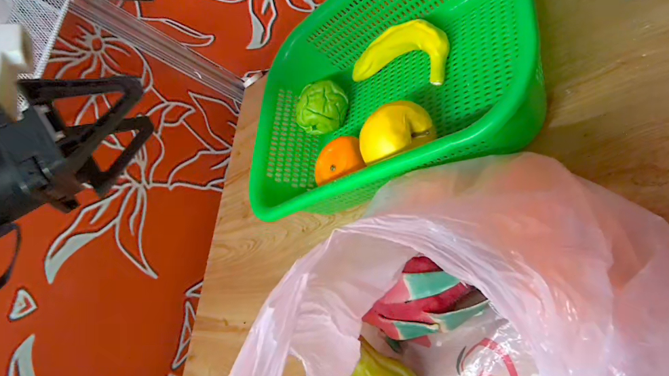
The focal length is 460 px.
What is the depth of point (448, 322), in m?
0.371
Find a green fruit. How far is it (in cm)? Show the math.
Location: (321, 104)
Opposite edges: (296, 107), (348, 107)
Size in the image = 348 − 296 = 52 px
Actual size ≈ 6.8 cm
Depth = focal length × actual size / size in the image = 460 × 6.8 / 52 = 60.2 cm
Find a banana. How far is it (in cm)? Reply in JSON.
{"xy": [412, 36], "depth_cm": 53.3}
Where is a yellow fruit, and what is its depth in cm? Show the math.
Location: (398, 129)
Opposite edges: (358, 140), (430, 115)
Size in the image = √((430 − 358)² + (140 − 115)²) = 76 px
Actual size ≈ 7.4 cm
Depth = focal length × actual size / size in the image = 460 × 7.4 / 76 = 44.8 cm
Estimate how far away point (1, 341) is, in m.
0.652
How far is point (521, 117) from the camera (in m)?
0.339
